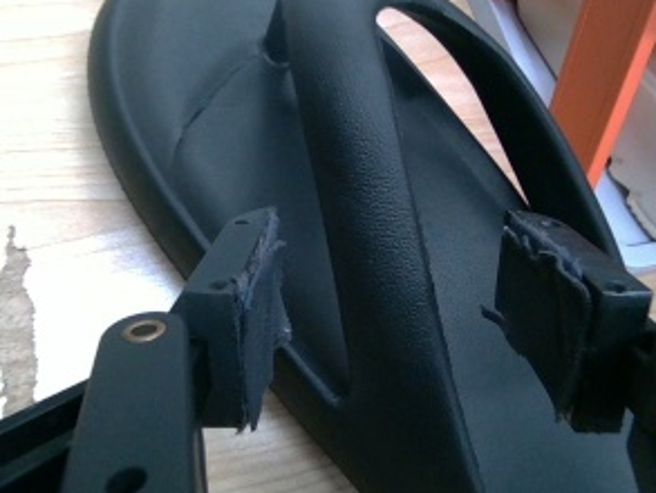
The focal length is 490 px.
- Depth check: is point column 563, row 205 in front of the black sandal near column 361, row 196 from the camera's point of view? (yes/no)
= no
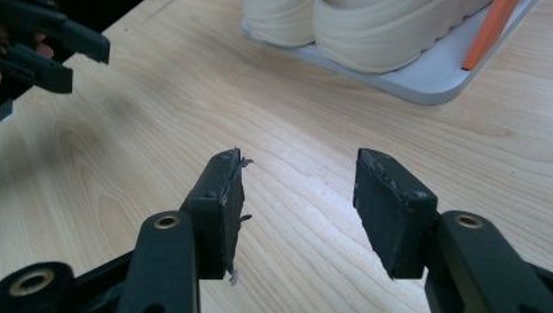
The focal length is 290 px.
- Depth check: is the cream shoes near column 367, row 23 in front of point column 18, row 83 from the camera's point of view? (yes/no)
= yes
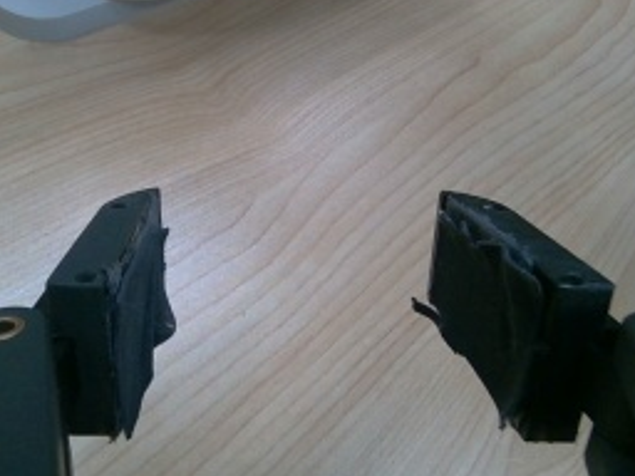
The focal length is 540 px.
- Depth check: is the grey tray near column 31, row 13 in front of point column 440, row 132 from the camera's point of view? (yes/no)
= yes
